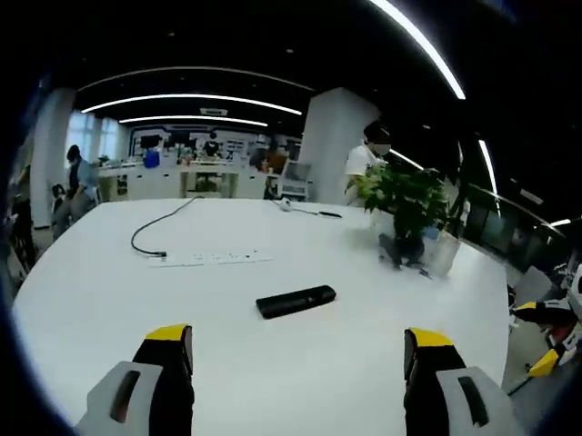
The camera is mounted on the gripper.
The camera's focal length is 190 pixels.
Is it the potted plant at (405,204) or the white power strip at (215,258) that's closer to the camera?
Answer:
The white power strip.
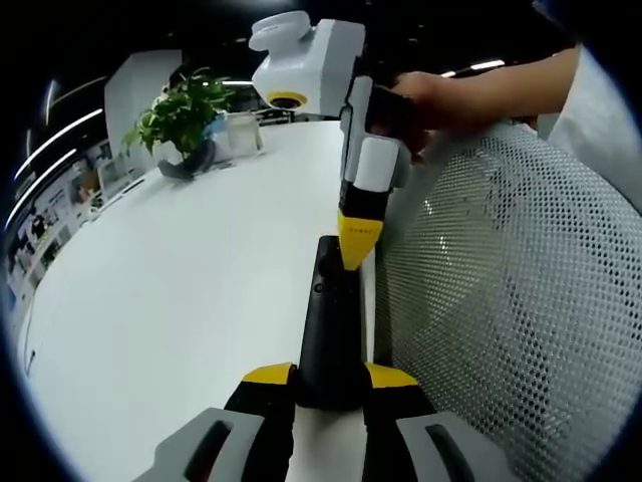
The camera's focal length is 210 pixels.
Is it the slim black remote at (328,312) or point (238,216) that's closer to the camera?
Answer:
The slim black remote at (328,312).
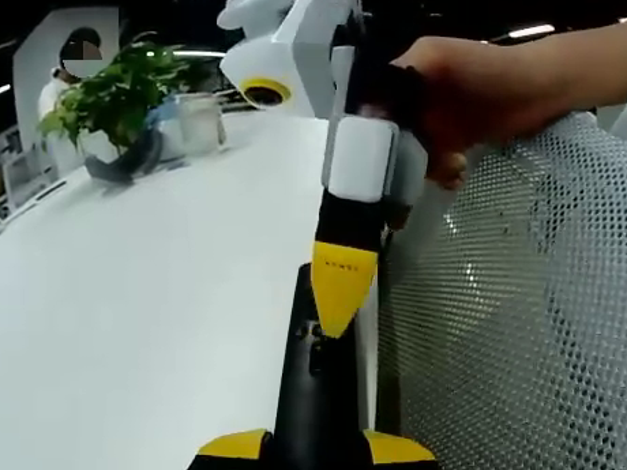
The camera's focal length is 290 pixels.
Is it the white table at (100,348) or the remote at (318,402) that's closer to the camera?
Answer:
The remote.
